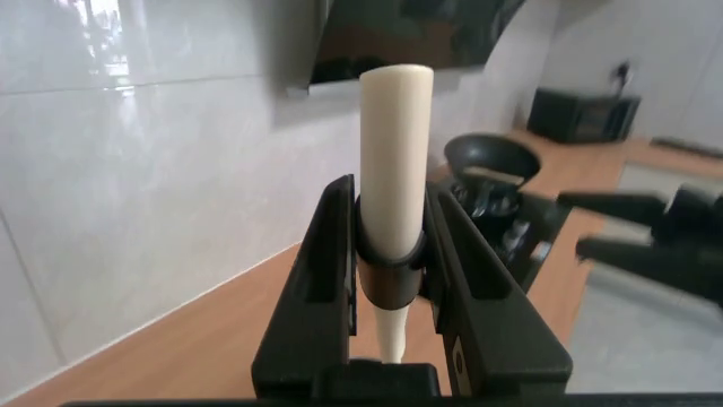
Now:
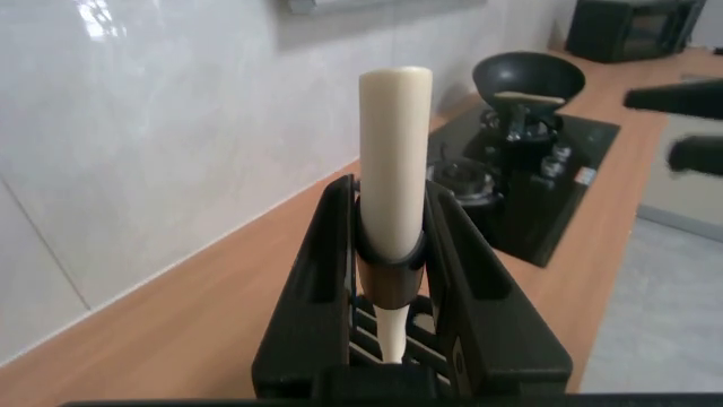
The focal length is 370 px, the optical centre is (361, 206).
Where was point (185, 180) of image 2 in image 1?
[176, 239]
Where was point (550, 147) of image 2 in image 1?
[512, 222]
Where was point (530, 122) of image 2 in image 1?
[494, 197]
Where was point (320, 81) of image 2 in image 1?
[307, 153]
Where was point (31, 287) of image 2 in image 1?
[13, 341]
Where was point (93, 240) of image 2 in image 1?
[82, 295]
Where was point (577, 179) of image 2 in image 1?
[536, 252]
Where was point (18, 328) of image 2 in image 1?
out of view
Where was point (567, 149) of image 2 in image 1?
[527, 224]
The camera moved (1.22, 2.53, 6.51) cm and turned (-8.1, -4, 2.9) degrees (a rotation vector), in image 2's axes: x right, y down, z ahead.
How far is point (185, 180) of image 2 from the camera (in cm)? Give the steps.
Same point in image 1: (176, 239)
Lens distortion: small
With the camera's turn undone = (176, 239) rotated by (8.1, 4, -2.9) degrees = (208, 195)
Disparity in x = 208 - 185 = 23 px
Pixels from centre = 208 - 361 = -153 px
Depth = (focal length · move right - pixels from centre · move ahead) / disparity = (370 · 1.22 - (-153) · 6.51) / 23 = (451.4 - (-996.03)) / 23 = 1447.43 / 23 = 62.9 cm
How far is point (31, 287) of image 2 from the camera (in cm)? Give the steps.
Same point in image 1: (13, 341)
Lens distortion: small
With the camera's turn undone = (13, 341) rotated by (8.1, 4, -2.9) degrees = (77, 293)
Disparity in x = 77 - 31 = 46 px
Pixels from centre = 77 - 361 = -284 px
Depth = (focal length · move right - pixels from centre · move ahead) / disparity = (370 · 1.22 - (-284) · 6.51) / 46 = (451.4 - (-1848.84)) / 46 = 2300.24 / 46 = 50.0 cm
